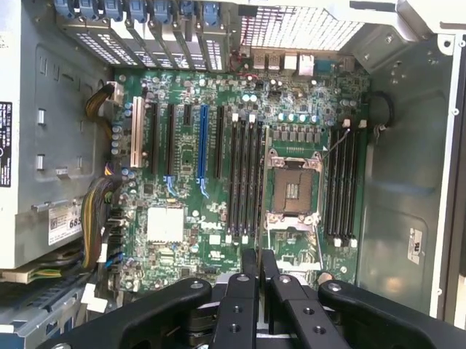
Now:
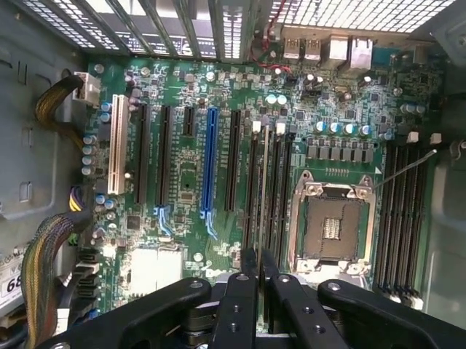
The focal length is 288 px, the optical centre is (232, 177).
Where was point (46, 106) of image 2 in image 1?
[94, 105]
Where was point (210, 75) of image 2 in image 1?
[202, 81]
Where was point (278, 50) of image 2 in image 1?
[249, 63]
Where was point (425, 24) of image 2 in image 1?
[346, 44]
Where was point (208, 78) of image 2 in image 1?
[201, 83]
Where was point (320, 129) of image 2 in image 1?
[282, 118]
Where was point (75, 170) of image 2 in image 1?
[105, 152]
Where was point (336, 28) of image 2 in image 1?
[287, 48]
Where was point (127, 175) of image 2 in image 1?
[144, 153]
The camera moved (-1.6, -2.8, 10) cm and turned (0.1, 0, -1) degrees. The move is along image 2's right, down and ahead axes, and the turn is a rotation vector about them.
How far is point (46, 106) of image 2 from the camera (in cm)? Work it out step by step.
Same point in image 1: (94, 105)
Lens distortion: small
With the camera's turn undone = (94, 105) rotated by (-0.1, 0, 1) degrees = (95, 103)
Disparity in x = 95 - 46 = 49 px
Pixels from centre = 95 - 232 = -137 px
Depth = (focal length * move right - pixels from centre * move ahead) / disparity = (288 * (-1.6) - (-137) * 10) / 49 = (-460.8 - (-1370)) / 49 = 909.2 / 49 = 18.6 cm
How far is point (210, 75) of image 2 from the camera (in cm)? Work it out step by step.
Same point in image 1: (202, 81)
Lens distortion: small
With the camera's turn undone = (202, 81) rotated by (-0.1, 0, 1) degrees = (204, 81)
Disparity in x = 204 - 210 = -6 px, too small to triangulate
Depth ≈ 25.3 cm
